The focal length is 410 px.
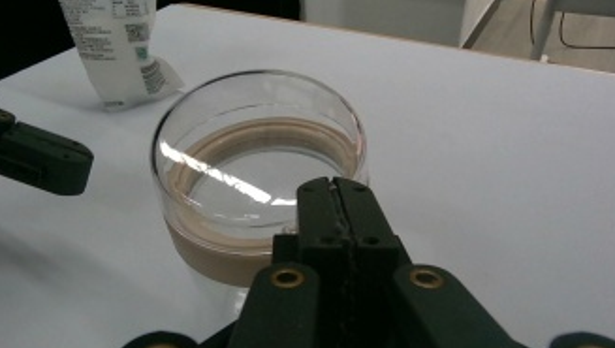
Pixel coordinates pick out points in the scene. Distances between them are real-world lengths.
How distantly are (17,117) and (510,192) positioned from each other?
0.44m

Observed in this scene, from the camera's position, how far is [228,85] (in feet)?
0.56

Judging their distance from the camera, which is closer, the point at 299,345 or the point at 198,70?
the point at 299,345

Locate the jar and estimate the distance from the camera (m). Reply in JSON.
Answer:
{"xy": [262, 177], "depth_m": 0.166}

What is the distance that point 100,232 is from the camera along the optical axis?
270mm

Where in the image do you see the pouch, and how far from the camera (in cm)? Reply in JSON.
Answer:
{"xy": [111, 27], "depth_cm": 34.3}

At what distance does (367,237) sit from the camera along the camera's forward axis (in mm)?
82

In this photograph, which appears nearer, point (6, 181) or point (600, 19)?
point (6, 181)

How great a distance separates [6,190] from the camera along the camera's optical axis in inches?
12.16

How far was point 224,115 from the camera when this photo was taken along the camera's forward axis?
173 millimetres

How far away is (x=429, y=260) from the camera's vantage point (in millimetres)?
236

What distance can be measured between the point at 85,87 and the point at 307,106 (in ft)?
1.18

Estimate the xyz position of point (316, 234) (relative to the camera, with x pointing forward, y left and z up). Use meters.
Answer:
(0.083, -0.002, -0.012)

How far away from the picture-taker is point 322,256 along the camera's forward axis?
0.08 m

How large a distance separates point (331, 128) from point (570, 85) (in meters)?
0.30

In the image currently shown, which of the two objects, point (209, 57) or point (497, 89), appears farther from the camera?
point (209, 57)

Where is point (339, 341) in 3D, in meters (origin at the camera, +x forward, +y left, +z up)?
(0.083, -0.007, -0.034)

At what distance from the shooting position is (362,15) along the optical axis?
5.930 feet
